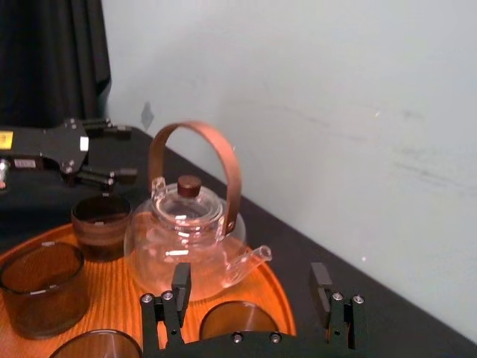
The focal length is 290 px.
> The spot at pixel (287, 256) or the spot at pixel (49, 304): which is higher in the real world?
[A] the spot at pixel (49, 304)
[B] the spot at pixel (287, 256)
A
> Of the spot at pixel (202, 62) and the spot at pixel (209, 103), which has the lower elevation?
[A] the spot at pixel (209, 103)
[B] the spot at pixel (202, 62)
A
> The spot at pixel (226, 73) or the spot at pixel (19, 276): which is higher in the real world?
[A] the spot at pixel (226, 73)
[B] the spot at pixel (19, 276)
A
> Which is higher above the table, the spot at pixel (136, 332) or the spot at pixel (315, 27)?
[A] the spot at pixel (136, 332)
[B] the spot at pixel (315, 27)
B
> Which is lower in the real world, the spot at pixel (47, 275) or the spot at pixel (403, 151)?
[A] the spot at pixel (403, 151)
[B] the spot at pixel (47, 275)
B
